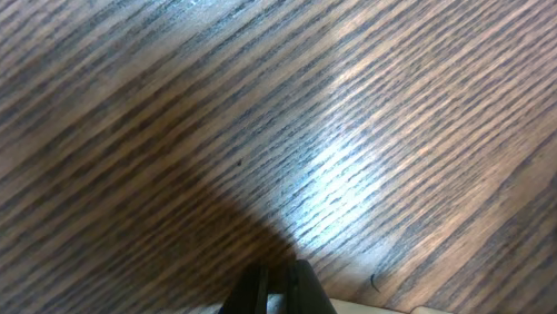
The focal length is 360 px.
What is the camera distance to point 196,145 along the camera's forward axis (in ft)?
0.275

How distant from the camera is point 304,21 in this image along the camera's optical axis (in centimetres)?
8.2

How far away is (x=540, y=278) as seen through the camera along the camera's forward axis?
0.121 meters

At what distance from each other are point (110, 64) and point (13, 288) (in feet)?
0.190

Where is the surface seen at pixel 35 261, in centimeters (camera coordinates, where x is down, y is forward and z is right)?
(2.4, 8.2, -5.7)

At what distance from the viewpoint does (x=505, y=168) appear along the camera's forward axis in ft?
0.347

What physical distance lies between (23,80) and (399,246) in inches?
4.01

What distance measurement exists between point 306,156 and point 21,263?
7.2 centimetres

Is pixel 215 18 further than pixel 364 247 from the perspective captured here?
No

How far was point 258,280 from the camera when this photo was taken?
8.4 centimetres

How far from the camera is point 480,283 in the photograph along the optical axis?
116 millimetres

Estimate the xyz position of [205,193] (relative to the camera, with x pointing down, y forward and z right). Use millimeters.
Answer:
(9, 87, -18)

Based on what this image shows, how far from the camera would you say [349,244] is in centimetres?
10.1

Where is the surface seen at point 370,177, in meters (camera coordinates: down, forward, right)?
(0.005, 0.097, 0.024)

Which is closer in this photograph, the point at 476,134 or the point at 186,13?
the point at 186,13

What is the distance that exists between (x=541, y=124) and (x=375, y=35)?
5.9 centimetres

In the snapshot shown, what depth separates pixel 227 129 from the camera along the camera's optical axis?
0.085m

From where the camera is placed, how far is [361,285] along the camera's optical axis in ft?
0.345

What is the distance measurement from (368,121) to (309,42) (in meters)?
0.025

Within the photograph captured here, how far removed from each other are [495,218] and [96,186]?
0.111 metres
